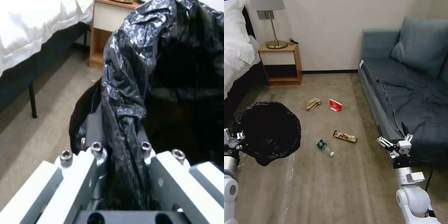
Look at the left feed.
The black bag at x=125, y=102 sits 0.110 m from the camera.
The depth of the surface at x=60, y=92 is 1.068 m.
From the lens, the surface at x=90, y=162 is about 0.084 m away.
